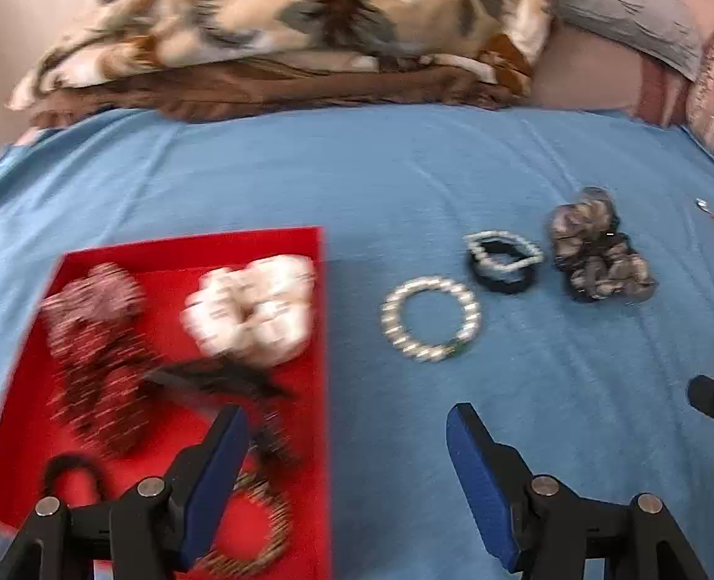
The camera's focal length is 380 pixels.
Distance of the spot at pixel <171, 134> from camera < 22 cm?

no

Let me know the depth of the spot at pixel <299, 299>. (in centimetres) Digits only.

23.0

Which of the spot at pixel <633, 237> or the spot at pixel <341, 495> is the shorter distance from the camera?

spot at pixel <341, 495>

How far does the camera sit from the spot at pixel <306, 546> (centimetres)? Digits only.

16.5

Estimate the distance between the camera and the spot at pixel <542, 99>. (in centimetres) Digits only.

50.8

